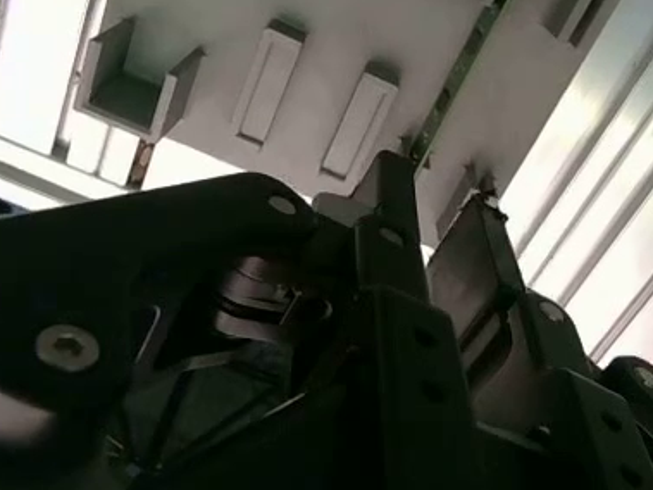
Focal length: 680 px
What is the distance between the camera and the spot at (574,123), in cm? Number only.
32.5
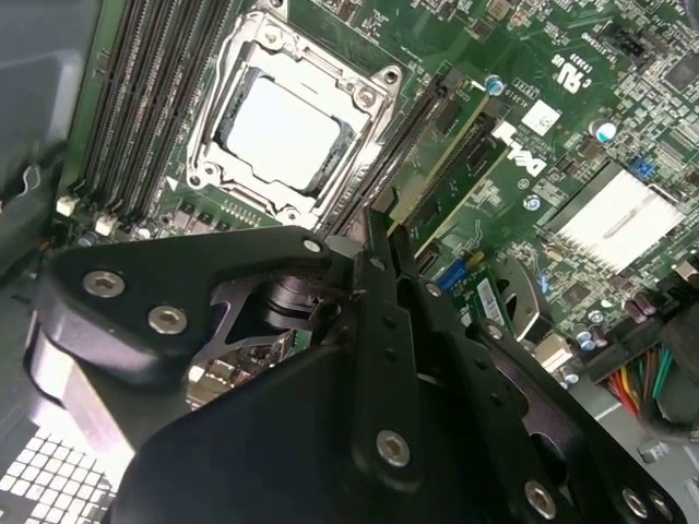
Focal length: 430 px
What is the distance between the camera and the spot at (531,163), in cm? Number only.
20.4
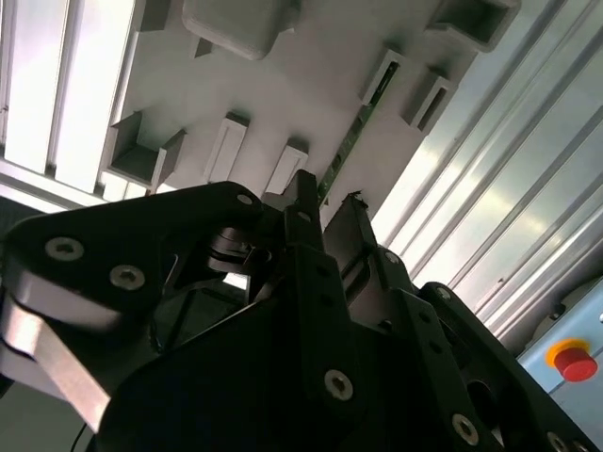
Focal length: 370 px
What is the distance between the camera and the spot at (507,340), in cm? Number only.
37.7
